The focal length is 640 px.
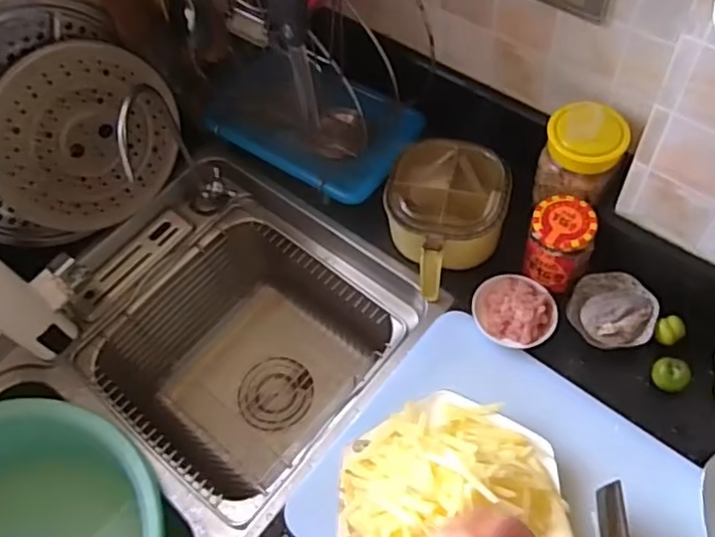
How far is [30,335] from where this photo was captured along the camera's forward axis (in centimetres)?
76.2

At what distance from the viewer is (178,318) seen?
91.4 centimetres

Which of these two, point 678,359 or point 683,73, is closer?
point 683,73

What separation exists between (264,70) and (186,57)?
0.17 m

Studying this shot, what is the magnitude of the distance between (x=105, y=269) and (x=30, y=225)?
0.10 meters

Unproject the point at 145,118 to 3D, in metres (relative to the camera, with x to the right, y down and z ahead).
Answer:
(-0.262, -0.186, 0.816)

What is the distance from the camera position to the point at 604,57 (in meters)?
0.65

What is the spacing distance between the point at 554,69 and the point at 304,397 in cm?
56.4

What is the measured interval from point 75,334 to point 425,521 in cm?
50.5

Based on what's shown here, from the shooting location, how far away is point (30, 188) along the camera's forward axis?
0.77 meters

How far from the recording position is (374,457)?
60.6 centimetres

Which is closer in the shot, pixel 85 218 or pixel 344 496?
pixel 344 496

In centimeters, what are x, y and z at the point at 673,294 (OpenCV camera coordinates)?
(34.8, 2.8, 68.5)

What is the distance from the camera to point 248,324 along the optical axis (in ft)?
3.25

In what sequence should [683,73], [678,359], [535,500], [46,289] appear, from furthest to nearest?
[46,289], [678,359], [535,500], [683,73]

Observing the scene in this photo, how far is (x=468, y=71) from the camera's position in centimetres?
78.9

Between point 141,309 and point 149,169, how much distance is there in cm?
18.3

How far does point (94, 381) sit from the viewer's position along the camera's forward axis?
31.73 inches

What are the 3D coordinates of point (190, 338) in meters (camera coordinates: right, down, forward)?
(-0.238, 0.100, 0.934)

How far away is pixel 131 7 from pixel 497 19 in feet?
1.40

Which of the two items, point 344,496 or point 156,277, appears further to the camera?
point 156,277

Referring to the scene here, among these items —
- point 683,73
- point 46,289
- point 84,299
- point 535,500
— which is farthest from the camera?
point 84,299

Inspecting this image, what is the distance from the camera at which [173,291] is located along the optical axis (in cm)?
89.8
